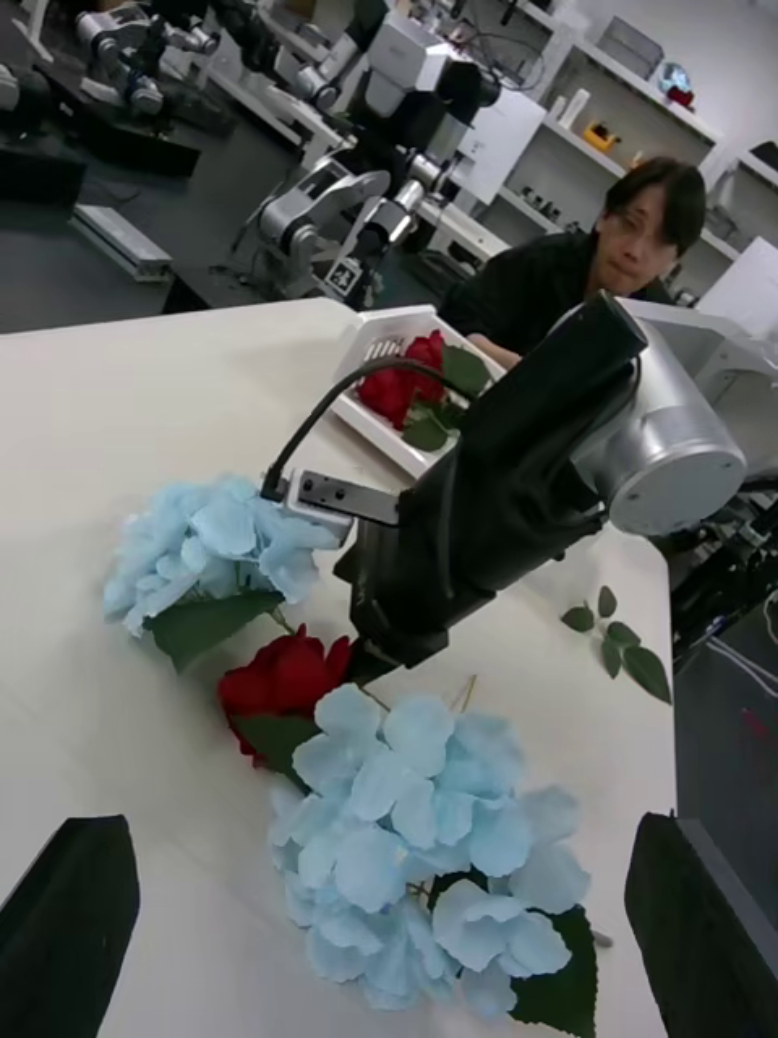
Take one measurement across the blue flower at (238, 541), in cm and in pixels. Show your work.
Physical size ≈ 13.0 cm
Opposite edges: (115, 568), (318, 525)
Apparent size = sqrt((318 - 115)^2 + (568 - 525)^2) = 208 px
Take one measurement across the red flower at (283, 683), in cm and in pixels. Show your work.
Physical size ≈ 8.3 cm
Opposite edges: (229, 717), (349, 643)
Apparent size = sqrt((349 - 229)^2 + (717 - 643)^2) = 141 px
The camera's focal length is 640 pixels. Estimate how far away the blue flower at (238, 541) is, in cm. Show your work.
Distance from the camera = focal length * physical size / apparent size = 640 * 13.0 / 208 = 40.0 cm
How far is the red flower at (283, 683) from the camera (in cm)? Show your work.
Distance from the camera = focal length * physical size / apparent size = 640 * 8.3 / 141 = 37.7 cm
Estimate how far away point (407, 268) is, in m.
4.87
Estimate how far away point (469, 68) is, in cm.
188.9
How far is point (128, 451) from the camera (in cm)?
51.9
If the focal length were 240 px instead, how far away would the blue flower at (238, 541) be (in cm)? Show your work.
Distance from the camera = focal length * physical size / apparent size = 240 * 13.0 / 208 = 15.0 cm
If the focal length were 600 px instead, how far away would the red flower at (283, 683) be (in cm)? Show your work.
Distance from the camera = focal length * physical size / apparent size = 600 * 8.3 / 141 = 35.3 cm
